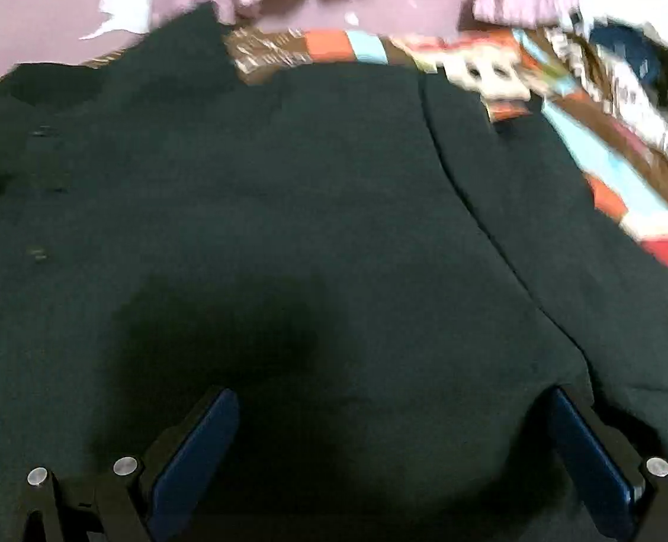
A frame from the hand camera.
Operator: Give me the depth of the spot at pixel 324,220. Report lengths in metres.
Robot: ~0.14 metres
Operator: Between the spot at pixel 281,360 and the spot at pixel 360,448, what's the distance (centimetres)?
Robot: ~4 centimetres
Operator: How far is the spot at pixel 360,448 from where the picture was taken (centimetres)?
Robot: ~10 centimetres
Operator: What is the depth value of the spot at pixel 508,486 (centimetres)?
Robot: ~9 centimetres
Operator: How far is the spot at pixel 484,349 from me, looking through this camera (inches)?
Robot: ~4 inches
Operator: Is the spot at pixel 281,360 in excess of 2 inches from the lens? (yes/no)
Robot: yes
